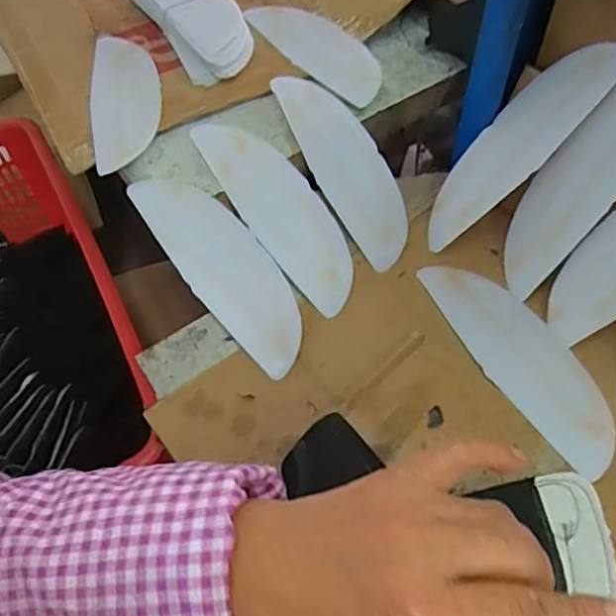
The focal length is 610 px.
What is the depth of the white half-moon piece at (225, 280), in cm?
54.4
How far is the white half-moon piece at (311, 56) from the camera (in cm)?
66.4
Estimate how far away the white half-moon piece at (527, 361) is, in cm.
50.1
